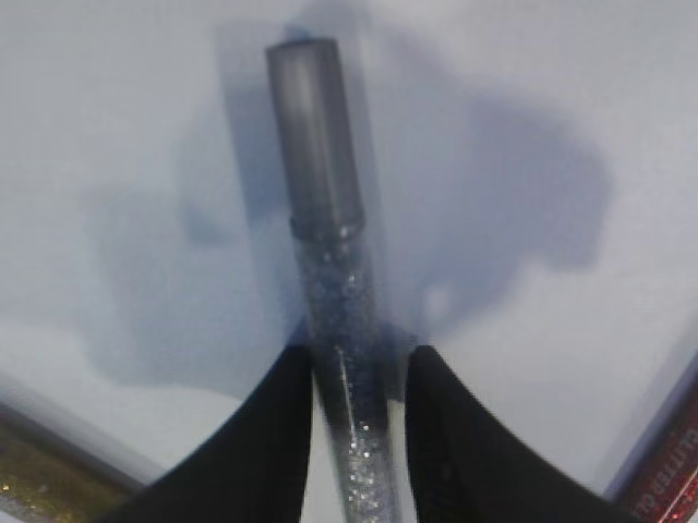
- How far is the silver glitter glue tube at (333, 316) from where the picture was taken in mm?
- 101 millimeters, roughly.
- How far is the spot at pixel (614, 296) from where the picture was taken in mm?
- 117 millimeters, roughly.
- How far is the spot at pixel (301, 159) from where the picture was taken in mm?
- 88 millimeters, roughly.
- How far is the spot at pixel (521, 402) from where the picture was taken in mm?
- 128 millimeters, roughly.
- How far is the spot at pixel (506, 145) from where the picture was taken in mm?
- 100 millimeters, roughly.
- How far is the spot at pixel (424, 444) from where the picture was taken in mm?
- 98 millimeters, roughly.
